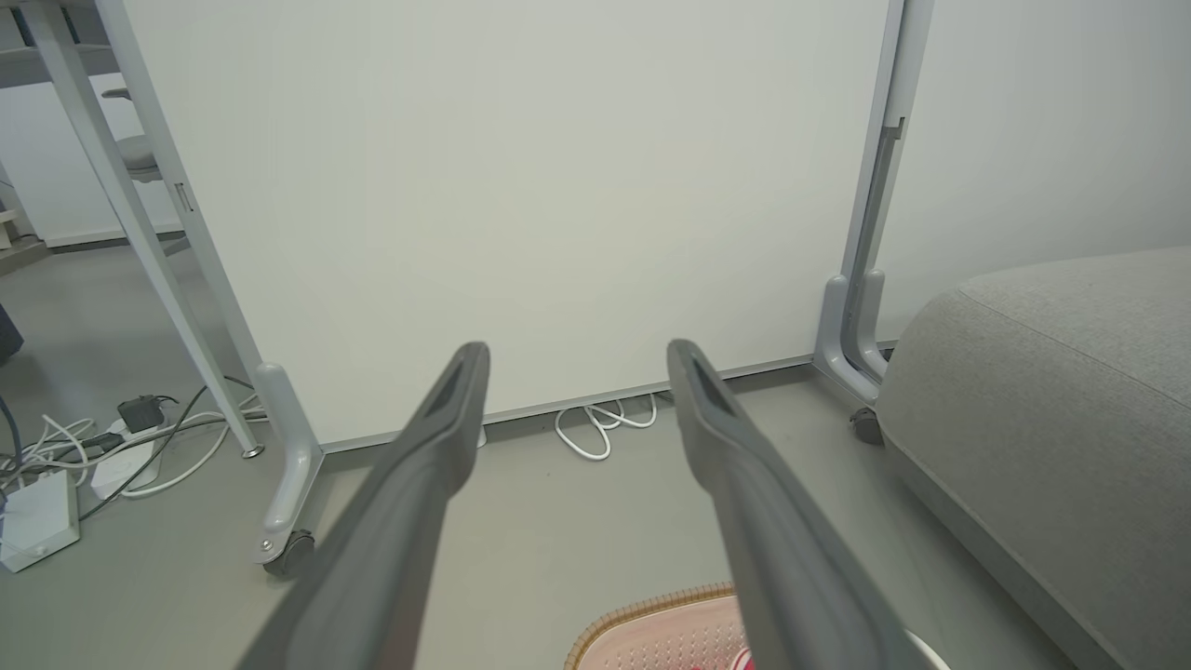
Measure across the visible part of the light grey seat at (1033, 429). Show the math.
Real size ~ 38.6 cm
Edge pixels: (1033, 267), (1033, 617)
Size in pixels = 617 - 267 = 350 px
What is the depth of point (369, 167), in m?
0.58
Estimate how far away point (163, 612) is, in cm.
58.0
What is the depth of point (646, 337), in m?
0.79
